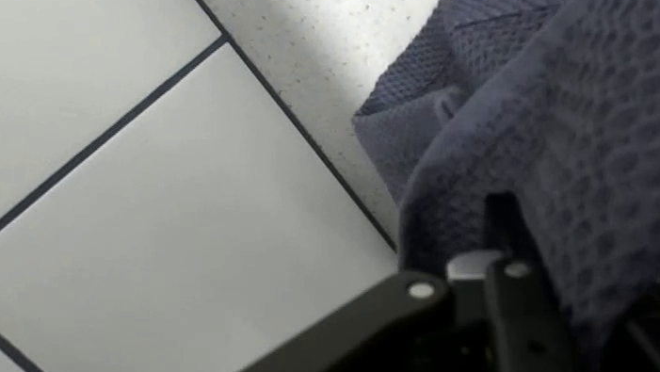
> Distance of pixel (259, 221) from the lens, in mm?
about 406 mm
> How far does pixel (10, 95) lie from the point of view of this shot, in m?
about 0.334 m
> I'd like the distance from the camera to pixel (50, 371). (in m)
about 0.321 m
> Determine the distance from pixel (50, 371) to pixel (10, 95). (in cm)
about 12.7 cm
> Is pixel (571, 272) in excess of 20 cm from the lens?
nope
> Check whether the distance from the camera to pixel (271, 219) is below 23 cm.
nope
